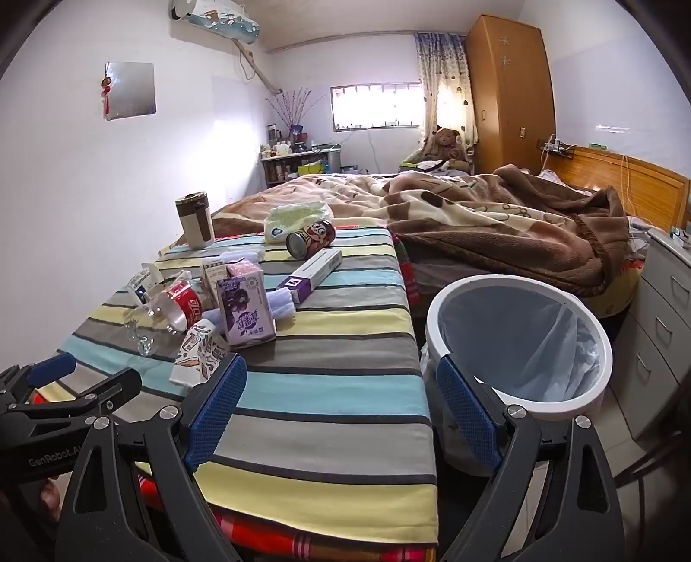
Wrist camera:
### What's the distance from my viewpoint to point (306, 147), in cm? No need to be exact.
243 centimeters

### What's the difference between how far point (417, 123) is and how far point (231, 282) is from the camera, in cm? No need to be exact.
202 centimeters

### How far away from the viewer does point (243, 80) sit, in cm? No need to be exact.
180 centimeters

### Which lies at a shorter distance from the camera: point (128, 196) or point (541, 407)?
point (541, 407)

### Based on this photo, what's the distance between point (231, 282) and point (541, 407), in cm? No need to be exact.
31 centimeters

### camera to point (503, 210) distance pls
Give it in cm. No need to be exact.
80 centimeters

